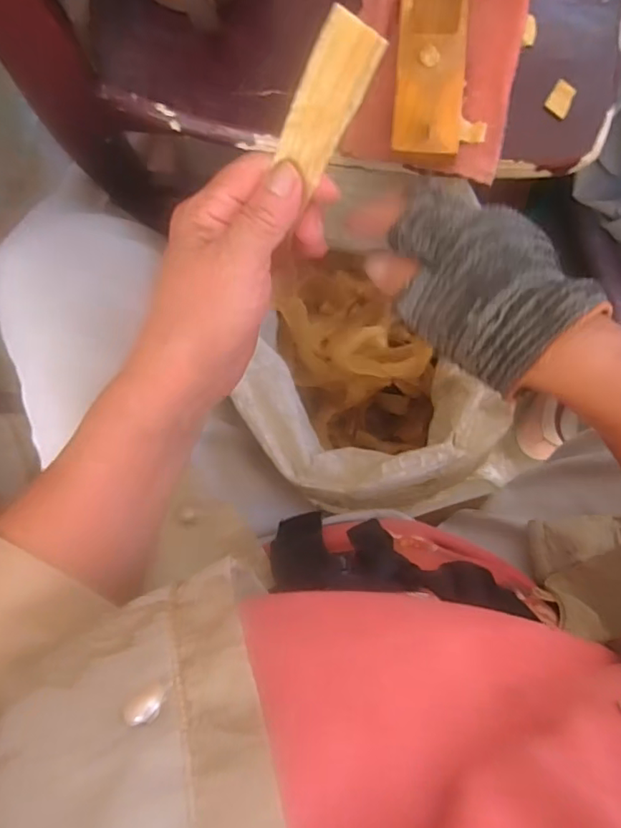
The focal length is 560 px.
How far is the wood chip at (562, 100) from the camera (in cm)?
39.7
